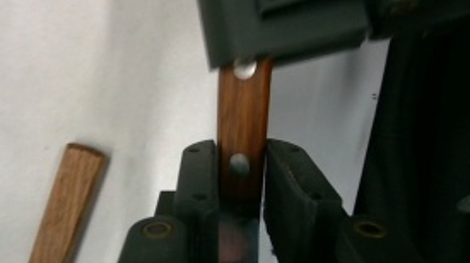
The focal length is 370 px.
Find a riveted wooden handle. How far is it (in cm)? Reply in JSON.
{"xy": [77, 176], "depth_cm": 15.0}
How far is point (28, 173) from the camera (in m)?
0.16
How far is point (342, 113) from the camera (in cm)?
17.2
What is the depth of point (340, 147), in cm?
17.3
